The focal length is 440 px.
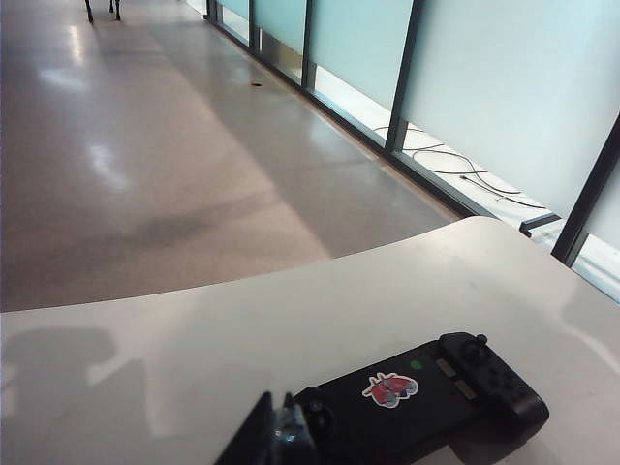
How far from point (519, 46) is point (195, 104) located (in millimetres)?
1983

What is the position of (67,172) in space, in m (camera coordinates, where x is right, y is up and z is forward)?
(-1.147, 0.277, 2.020)

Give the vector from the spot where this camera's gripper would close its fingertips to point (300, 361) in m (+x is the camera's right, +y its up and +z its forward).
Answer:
(-0.008, -0.089, 0.338)

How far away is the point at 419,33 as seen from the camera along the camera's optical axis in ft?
6.734

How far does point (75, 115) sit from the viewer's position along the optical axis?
8.271 ft

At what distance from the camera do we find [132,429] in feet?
1.185

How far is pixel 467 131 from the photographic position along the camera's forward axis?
1.930m

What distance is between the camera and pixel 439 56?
6.497 ft

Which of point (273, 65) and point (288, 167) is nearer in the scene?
point (288, 167)

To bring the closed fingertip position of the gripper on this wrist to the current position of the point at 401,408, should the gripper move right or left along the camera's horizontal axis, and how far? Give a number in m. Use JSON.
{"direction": "right", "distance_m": 0.079}

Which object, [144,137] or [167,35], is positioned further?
[167,35]

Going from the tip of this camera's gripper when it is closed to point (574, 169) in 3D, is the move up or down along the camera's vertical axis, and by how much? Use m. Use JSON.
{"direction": "up", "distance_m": 0.261}

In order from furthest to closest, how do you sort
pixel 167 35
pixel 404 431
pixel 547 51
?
1. pixel 167 35
2. pixel 547 51
3. pixel 404 431

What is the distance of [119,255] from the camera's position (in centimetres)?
158.8

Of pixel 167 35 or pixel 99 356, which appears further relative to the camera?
pixel 167 35

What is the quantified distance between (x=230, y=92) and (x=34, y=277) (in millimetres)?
2019

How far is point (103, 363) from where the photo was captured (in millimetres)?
408

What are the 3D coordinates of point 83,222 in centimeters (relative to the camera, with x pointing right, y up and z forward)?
(-91.7, 4.4, 172.7)

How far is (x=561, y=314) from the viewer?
1.725 feet

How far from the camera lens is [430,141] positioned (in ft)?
8.459

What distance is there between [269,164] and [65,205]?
37.31 inches

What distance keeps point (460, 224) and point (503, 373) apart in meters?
0.311

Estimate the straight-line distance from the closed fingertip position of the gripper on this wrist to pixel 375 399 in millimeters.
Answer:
301

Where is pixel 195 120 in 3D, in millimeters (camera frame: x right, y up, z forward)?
(-739, 677, 2641)

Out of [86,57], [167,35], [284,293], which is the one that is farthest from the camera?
[167,35]

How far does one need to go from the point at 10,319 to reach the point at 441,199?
1.932 metres

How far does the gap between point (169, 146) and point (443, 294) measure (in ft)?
6.879
